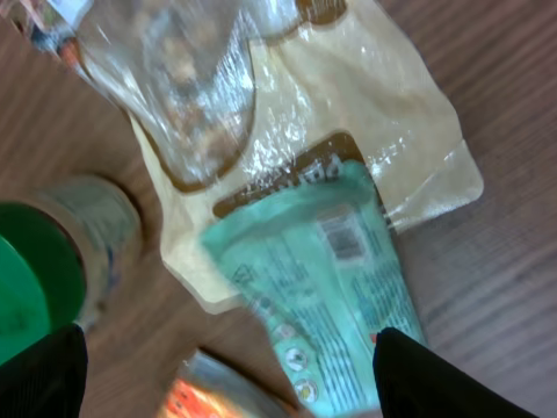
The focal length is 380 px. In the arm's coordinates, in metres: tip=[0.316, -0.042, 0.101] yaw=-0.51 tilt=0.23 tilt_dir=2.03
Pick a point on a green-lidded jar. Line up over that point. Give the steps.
Green-lidded jar: at (16, 266)
Where the gripper would land: (270, 242)
Offset right in the picture: about -0.088 m
Offset up in the picture: about 0.001 m
Picture right, in the arm's axes = (cos(yaw), sin(yaw)) = (cos(-0.51), sin(-0.51)) = (0.873, -0.488)
Picture up, in the arm's axes = (-sin(yaw), cos(yaw)) = (0.488, 0.873)
Move = offset right * picture right + offset up * picture up = -0.088 * (0.873, -0.488) + 0.001 * (0.488, 0.873) = (-0.076, 0.044) m
Target = tip + move = (0.316, -0.042) + (-0.076, 0.044) = (0.240, 0.002) m
Distance to move = sqrt((-0.076)^2 + 0.044^2) = 0.088 m
Lined up to begin with (within 0.02 m)? 0.088 >= 0.02, so no
